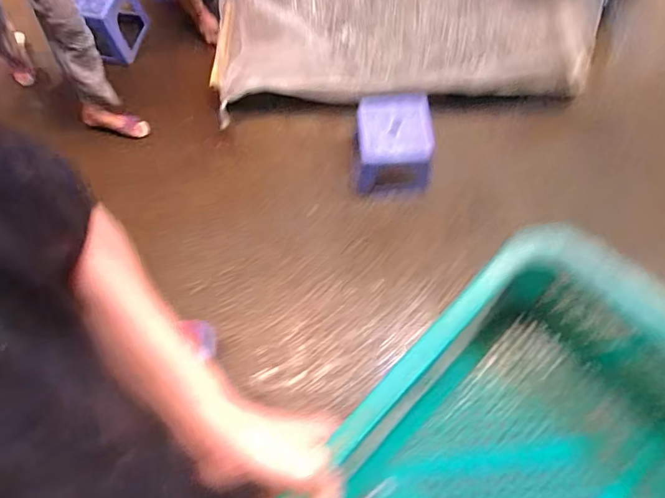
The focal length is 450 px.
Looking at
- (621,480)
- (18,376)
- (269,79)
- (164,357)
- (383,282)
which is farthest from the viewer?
(269,79)

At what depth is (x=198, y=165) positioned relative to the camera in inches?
63.56

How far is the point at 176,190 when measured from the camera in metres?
1.595

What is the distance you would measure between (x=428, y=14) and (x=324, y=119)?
0.562 meters

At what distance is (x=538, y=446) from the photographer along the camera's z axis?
1.277 ft

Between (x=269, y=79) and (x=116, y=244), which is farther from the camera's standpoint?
(x=269, y=79)

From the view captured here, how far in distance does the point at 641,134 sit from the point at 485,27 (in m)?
0.677

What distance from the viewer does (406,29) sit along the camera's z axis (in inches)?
64.29

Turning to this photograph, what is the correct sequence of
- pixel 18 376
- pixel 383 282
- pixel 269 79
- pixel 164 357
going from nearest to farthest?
pixel 18 376
pixel 164 357
pixel 383 282
pixel 269 79

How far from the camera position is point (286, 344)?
133.4 cm

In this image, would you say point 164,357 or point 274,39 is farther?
point 274,39

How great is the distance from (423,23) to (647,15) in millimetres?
981

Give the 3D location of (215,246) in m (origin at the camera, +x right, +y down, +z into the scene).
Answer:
(-0.390, -0.007, 1.490)

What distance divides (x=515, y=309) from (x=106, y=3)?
74.33 inches

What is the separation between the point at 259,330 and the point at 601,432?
108.3 centimetres

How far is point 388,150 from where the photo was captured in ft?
4.565

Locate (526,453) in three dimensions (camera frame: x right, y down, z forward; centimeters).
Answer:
(16.9, 17.8, 39.0)

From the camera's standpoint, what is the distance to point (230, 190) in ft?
5.151

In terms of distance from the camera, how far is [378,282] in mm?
1398

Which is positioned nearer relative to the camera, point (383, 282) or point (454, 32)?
point (383, 282)

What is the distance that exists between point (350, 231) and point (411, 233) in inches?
7.84

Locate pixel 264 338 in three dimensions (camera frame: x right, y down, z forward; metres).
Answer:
(-0.205, 0.270, 1.346)

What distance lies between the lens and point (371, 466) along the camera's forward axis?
416 mm
